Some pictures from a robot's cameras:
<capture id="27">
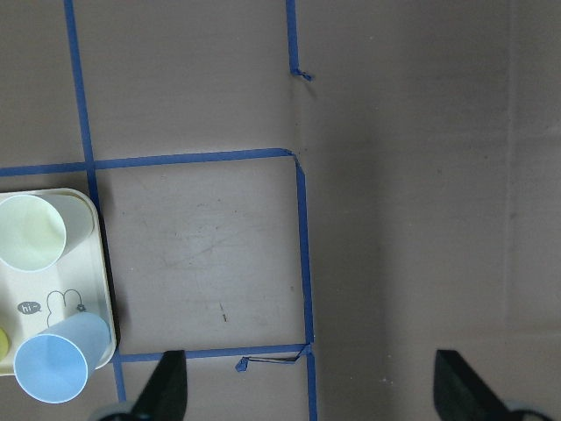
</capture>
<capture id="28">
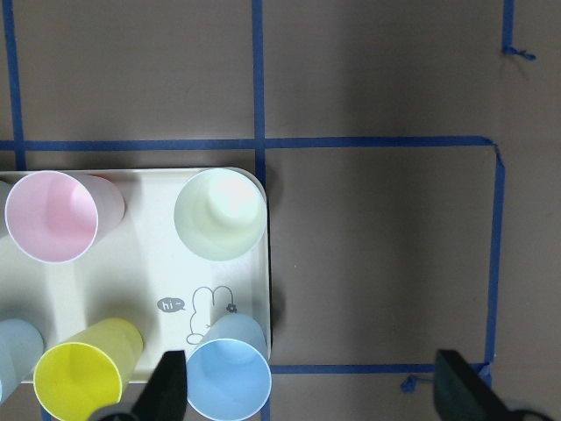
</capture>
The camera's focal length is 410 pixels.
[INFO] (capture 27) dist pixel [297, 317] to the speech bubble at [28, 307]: 32.8 centimetres
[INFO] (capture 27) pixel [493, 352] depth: 50.1 centimetres
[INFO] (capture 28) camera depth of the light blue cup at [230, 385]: 38.8 centimetres
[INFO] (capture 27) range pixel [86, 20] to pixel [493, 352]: 61.1 centimetres
